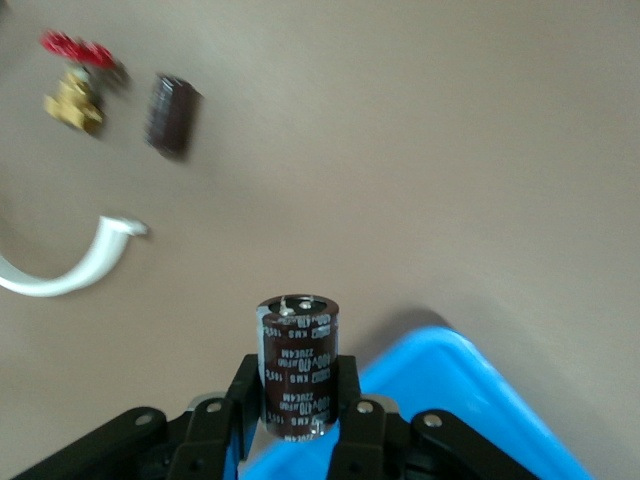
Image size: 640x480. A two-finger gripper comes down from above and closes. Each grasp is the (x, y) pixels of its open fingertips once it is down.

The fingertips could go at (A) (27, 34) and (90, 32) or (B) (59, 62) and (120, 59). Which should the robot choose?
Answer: B

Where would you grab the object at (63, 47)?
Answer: [[86, 82], [92, 32]]

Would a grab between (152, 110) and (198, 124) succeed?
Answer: Yes

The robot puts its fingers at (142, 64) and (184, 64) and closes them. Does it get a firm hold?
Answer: No

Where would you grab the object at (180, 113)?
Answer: [[168, 163], [182, 71]]

